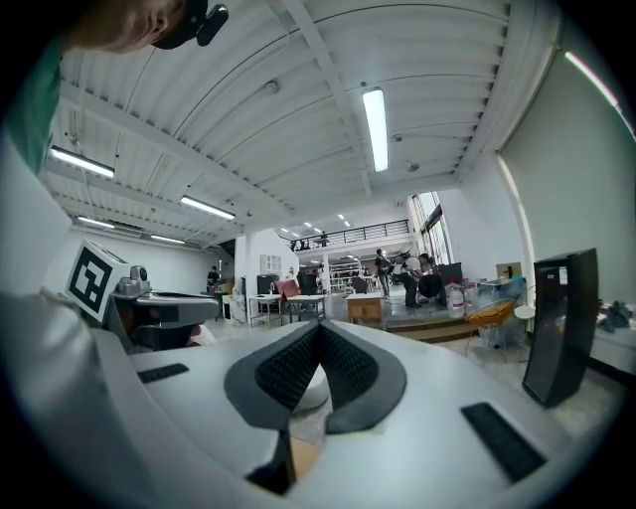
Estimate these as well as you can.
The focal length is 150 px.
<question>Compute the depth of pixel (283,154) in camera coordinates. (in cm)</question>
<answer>197.4cm</answer>
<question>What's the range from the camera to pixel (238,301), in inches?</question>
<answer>149.7in</answer>
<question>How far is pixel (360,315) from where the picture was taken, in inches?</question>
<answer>100.8in</answer>
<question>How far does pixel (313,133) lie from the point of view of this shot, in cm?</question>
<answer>165.9cm</answer>
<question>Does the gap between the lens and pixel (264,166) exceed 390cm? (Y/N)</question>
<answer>N</answer>
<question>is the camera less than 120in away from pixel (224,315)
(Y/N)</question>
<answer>N</answer>
